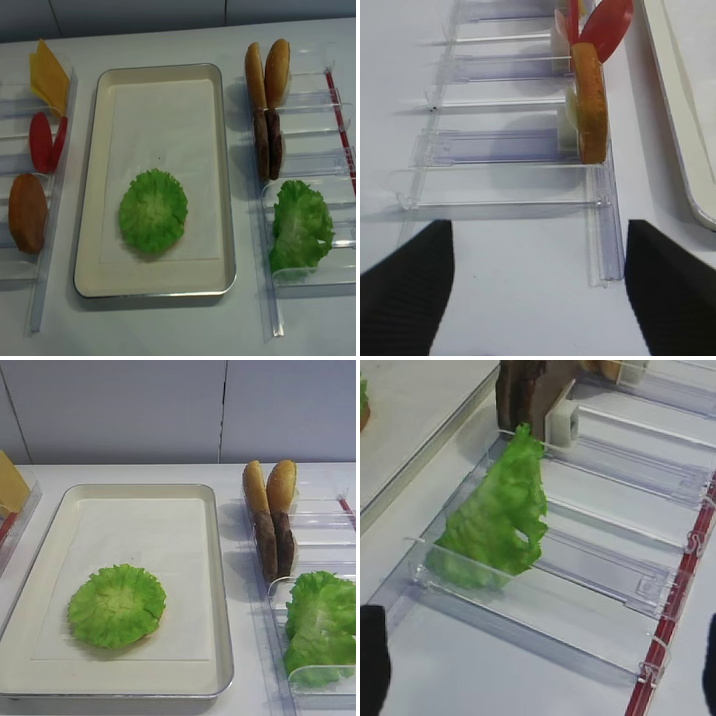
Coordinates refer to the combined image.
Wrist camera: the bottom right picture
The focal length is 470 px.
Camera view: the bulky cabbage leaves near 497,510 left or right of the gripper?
left
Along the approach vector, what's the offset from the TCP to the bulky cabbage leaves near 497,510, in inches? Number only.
6.8
